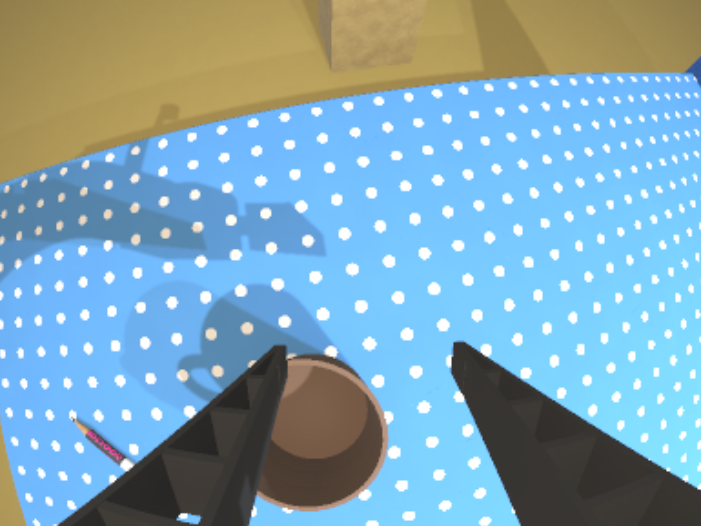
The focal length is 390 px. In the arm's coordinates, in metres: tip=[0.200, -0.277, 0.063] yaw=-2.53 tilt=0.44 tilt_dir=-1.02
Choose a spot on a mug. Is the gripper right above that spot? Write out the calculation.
Mug: pixel (323, 437)
Going straight down, the gripper lands at: (352, 351)
Offset right in the picture ~ -0.024 m
Offset up in the picture ~ -0.070 m
Picture right, in the arm's axes = (cos(yaw), sin(yaw)) = (cos(-2.53), sin(-2.53)) = (-0.819, -0.574)
Picture up, in the arm's axes = (-sin(yaw), cos(yaw)) = (0.574, -0.819)
Move = offset right * picture right + offset up * picture up = -0.024 * (-0.819, -0.574) + (-0.070) * (0.574, -0.819) = (-0.021, 0.071) m
Goal = tip + move = (0.200, -0.277) + (-0.021, 0.071) = (0.179, -0.206) m
Length of the move = sqrt((-0.021)**2 + 0.071**2) = 0.074 m
Lined up (within 0.02 m)? 0.074 >= 0.02, so no
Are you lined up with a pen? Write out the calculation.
Pen: pixel (104, 446)
Going straight down, the gripper lands at: (352, 351)
Offset right in the picture ~ -0.212 m
Offset up in the picture ~ -0.102 m
Picture right, in the arm's axes = (cos(yaw), sin(yaw)) = (cos(-2.53), sin(-2.53)) = (-0.819, -0.574)
Picture up, in the arm's axes = (-sin(yaw), cos(yaw)) = (0.574, -0.819)
Move = offset right * picture right + offset up * picture up = -0.212 * (-0.819, -0.574) + (-0.102) * (0.574, -0.819) = (0.115, 0.205) m
Goal = tip + move = (0.200, -0.277) + (0.115, 0.205) = (0.315, -0.072) m
Length of the move = sqrt(0.115**2 + 0.205**2) = 0.235 m
Lined up (within 0.02 m)? 0.235 >= 0.02, so no
